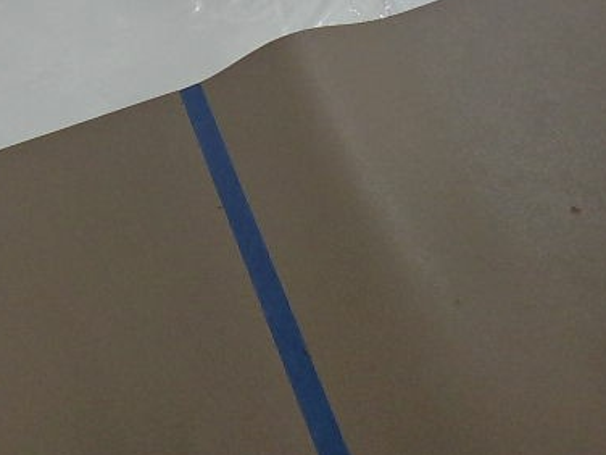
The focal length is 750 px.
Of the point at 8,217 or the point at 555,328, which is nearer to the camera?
the point at 555,328

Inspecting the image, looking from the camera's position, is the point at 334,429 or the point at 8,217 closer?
the point at 334,429

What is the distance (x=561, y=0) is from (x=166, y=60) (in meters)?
0.241

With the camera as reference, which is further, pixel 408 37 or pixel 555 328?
pixel 408 37

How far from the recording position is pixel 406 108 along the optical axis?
323mm

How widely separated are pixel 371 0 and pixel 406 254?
253 mm

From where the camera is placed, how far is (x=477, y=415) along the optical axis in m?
0.266

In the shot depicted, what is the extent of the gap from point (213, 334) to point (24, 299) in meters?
0.078

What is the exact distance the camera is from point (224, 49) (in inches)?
18.73

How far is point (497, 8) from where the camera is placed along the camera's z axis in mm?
345

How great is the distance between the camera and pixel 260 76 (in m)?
0.332

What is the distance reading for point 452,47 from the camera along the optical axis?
1.102 feet

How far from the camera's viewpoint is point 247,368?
0.276 metres

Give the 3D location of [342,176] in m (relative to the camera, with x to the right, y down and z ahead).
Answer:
(0.016, -0.021, 0.309)

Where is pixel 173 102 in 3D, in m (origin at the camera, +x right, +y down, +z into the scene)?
(-0.058, -0.056, 0.330)

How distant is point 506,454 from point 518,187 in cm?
10.3

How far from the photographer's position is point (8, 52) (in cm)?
47.9
